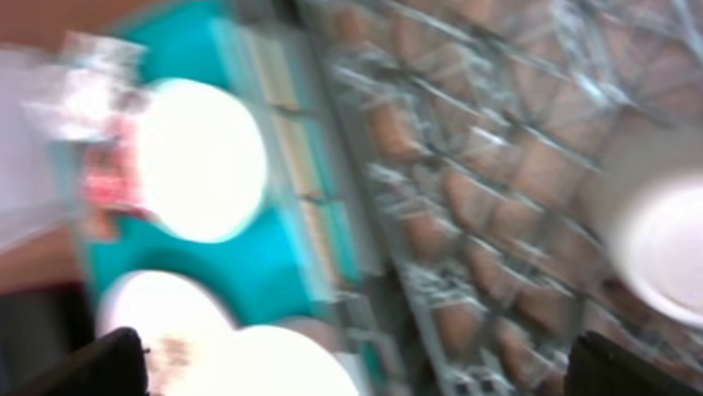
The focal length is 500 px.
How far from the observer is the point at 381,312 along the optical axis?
298 millimetres

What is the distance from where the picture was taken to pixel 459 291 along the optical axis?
32.9 cm

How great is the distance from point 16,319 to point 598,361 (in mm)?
714

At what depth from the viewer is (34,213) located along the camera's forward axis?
56.7cm

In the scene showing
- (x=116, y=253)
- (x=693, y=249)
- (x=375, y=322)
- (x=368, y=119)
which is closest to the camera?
(x=693, y=249)

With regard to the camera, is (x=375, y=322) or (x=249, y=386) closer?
(x=375, y=322)

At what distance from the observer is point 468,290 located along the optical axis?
32.6 cm

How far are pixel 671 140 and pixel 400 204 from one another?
161mm

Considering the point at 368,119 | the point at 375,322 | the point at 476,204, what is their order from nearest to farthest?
the point at 375,322
the point at 476,204
the point at 368,119

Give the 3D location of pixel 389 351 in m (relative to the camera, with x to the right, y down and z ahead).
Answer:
(0.023, 0.090, 0.296)

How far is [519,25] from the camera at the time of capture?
0.283 meters

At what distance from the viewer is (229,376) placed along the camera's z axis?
1.461ft

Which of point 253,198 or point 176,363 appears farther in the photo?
point 176,363

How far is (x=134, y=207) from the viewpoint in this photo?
458mm

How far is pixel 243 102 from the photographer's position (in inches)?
15.59

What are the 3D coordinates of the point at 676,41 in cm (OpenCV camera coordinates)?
(16.8, -8.1, 24.9)

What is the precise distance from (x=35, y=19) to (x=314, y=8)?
36.5 cm

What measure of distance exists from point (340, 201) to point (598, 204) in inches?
5.89

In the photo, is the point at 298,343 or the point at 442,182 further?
the point at 298,343

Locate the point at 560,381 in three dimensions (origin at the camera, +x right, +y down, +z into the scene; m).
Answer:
(0.130, 0.114, 0.311)

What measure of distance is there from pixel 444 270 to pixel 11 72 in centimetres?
51.8

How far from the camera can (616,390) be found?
0.078 meters

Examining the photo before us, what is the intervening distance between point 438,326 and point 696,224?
0.194 metres
